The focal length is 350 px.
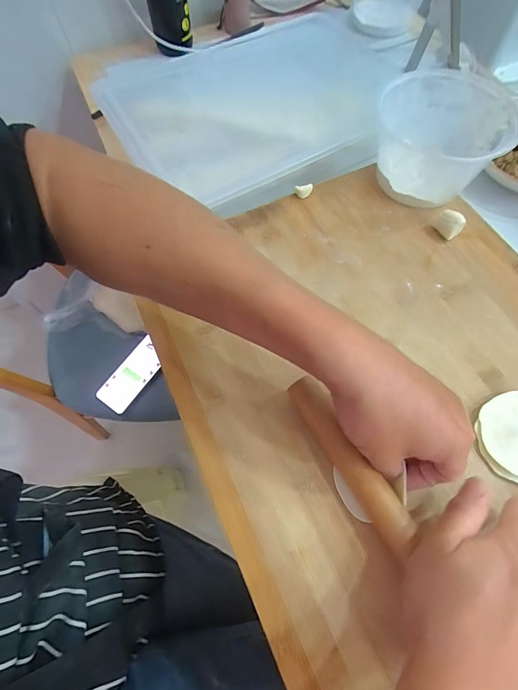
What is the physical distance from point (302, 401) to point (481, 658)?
7.09 inches

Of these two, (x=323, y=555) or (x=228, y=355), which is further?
(x=228, y=355)

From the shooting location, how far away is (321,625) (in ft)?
0.804

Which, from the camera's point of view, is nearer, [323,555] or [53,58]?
[323,555]

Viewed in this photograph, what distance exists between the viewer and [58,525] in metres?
0.364

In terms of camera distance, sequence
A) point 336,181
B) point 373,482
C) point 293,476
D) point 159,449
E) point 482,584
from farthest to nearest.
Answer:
1. point 159,449
2. point 336,181
3. point 293,476
4. point 373,482
5. point 482,584

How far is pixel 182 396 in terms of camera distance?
31.9 cm

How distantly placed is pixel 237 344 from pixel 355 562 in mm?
204

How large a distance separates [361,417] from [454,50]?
1.778 feet

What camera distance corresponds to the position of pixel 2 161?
0.592ft

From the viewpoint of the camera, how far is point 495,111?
0.461 meters

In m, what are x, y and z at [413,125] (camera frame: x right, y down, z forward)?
(0.190, -0.271, 0.431)

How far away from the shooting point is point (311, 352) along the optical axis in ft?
0.677

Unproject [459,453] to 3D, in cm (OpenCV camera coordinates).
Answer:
(12.6, 6.8, 21.9)

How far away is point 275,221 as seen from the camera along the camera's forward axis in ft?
1.321

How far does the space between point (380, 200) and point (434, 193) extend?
0.058m

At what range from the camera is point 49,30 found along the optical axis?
1.573ft

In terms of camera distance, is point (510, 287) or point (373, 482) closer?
point (373, 482)

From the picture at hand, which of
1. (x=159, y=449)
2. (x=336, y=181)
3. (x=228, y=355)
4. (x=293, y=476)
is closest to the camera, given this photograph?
(x=293, y=476)

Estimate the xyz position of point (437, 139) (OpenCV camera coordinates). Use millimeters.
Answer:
(230, -265, 450)

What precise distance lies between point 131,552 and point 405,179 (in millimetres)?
528

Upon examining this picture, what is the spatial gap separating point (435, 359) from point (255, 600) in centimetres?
25.8

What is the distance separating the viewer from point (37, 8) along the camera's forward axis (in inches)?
17.69
